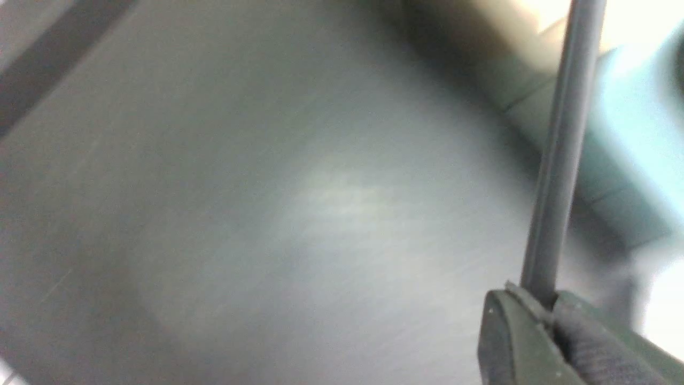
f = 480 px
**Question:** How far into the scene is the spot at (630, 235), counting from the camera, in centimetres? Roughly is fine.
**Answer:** The depth is 35 cm.

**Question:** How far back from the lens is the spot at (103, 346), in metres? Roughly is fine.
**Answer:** Depth: 0.29 m.

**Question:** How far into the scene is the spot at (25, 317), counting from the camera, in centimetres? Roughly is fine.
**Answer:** 28 cm.

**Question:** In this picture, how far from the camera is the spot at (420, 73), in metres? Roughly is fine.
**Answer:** 0.35 m or so.

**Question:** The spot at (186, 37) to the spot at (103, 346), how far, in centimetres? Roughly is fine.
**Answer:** Estimated: 20 cm.

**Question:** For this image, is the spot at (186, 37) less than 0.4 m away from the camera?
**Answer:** yep

